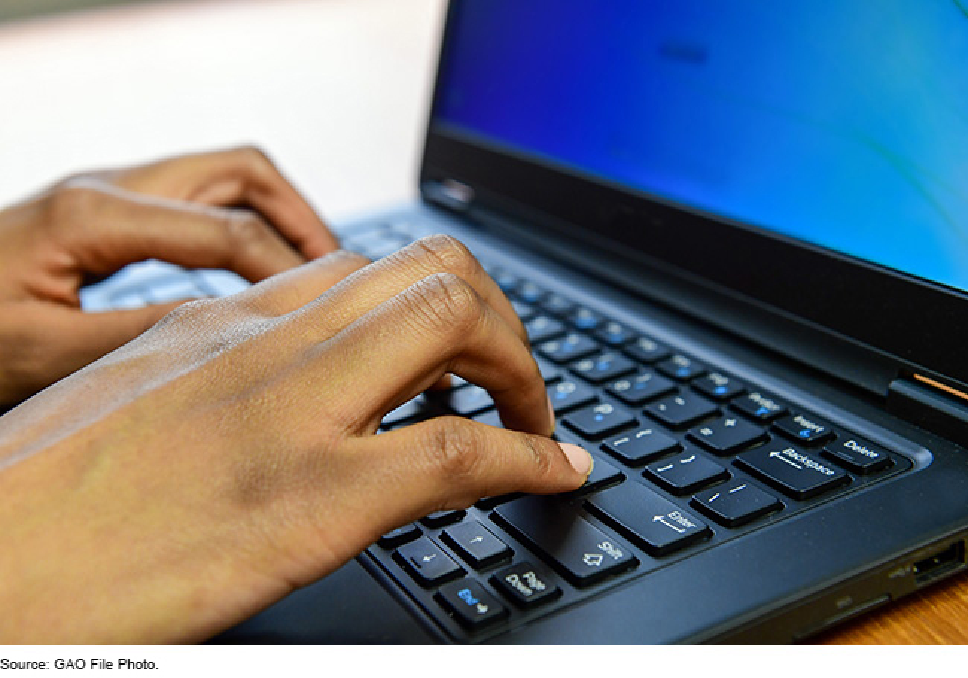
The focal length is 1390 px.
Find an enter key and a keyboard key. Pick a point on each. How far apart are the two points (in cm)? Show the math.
Enter key: pixel (648, 517), depth ≈ 30.9 cm
Keyboard key: pixel (565, 538), depth ≈ 30.3 cm
Gap across the image ≈ 1.9 cm
Depth gap = 30.9 - 30.3 = 0.6 cm
Total distance = √(gap across the image² + depth gap²) = √(1.9² + 0.6²) = 2.0 cm
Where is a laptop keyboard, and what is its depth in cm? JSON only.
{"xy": [636, 443], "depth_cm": 33.9}
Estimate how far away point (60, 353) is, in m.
0.392
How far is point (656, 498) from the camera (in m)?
0.317
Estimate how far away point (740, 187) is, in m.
0.398
